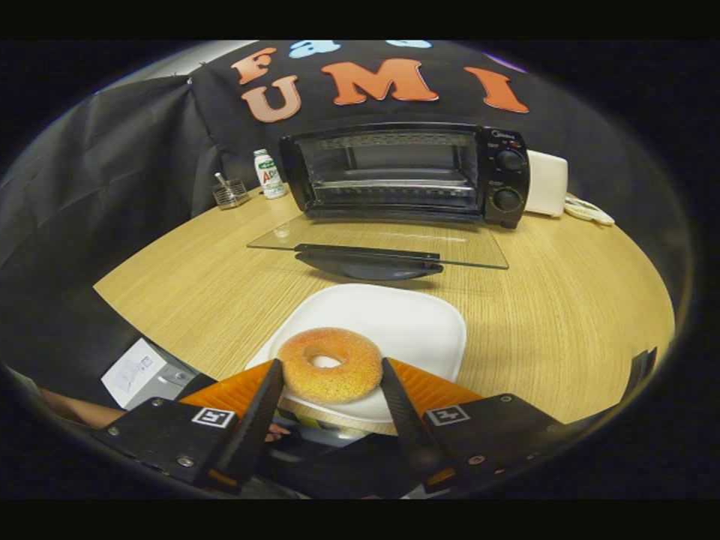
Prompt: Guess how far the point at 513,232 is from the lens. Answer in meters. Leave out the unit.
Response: 0.329

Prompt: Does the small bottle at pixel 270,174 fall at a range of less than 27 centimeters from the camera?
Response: No

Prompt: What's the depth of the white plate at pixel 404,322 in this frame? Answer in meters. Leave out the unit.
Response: 0.202

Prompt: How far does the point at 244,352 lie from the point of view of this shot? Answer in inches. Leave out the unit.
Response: 7.7

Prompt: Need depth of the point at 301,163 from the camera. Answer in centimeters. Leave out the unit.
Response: 35.9

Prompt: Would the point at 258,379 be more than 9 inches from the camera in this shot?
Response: No

